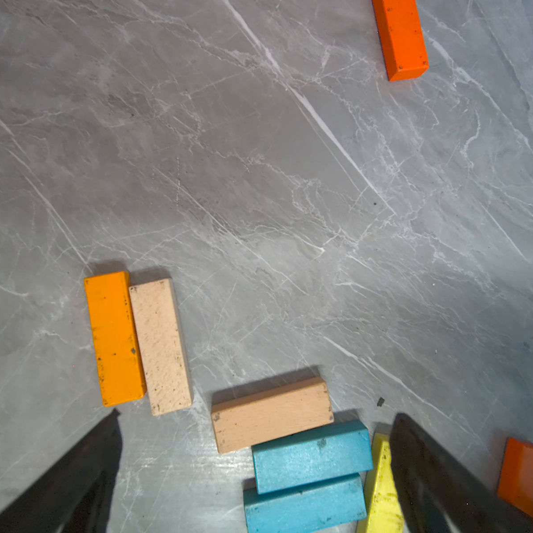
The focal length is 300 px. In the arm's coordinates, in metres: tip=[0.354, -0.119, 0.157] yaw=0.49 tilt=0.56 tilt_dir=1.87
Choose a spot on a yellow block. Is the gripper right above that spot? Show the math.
Yellow block: pixel (381, 506)
Where the gripper would land: (238, 347)
Error right in the image ~ 0.108 m
Error up in the image ~ -0.113 m
Image right, in the arm's axes = (cos(yaw), sin(yaw)) = (cos(0.49), sin(0.49)) = (0.882, 0.471)
Image up, in the arm's axes = (-sin(yaw), cos(yaw)) = (-0.471, 0.882)
Move = error right * image right + error up * image up = 0.108 * (0.882, 0.471) + (-0.113) * (-0.471, 0.882) = (0.148, -0.049) m
New position = tip + move = (0.354, -0.119) + (0.148, -0.049) = (0.502, -0.168) m
Distance to move = sqrt(0.148**2 + (-0.049)**2) = 0.156 m
Lined up (within 0.02 m)? 0.156 >= 0.02, so no
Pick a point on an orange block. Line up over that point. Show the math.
Orange block: pixel (526, 467)
Where the gripper would land: (238, 347)
Error right in the image ~ 0.230 m
Error up in the image ~ -0.093 m
Image right, in the arm's axes = (cos(yaw), sin(yaw)) = (cos(0.49), sin(0.49)) = (0.882, 0.471)
Image up, in the arm's axes = (-sin(yaw), cos(yaw)) = (-0.471, 0.882)
Move = error right * image right + error up * image up = 0.230 * (0.882, 0.471) + (-0.093) * (-0.471, 0.882) = (0.247, 0.026) m
New position = tip + move = (0.354, -0.119) + (0.247, 0.026) = (0.601, -0.093) m
Distance to move = sqrt(0.247**2 + 0.026**2) = 0.248 m
Lined up before the move (within 0.02 m)? 0.248 >= 0.02, so no
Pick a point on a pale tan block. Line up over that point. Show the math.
Pale tan block: pixel (153, 298)
Where the gripper would land: (238, 347)
Error right in the image ~ -0.061 m
Error up in the image ~ 0.036 m
Image right, in the arm's axes = (cos(yaw), sin(yaw)) = (cos(0.49), sin(0.49)) = (0.882, 0.471)
Image up, in the arm's axes = (-sin(yaw), cos(yaw)) = (-0.471, 0.882)
Move = error right * image right + error up * image up = -0.061 * (0.882, 0.471) + 0.036 * (-0.471, 0.882) = (-0.071, 0.003) m
New position = tip + move = (0.354, -0.119) + (-0.071, 0.003) = (0.283, -0.116) m
Distance to move = sqrt((-0.071)**2 + 0.003**2) = 0.071 m
Lined up before the move (within 0.02 m)? 0.071 >= 0.02, so no
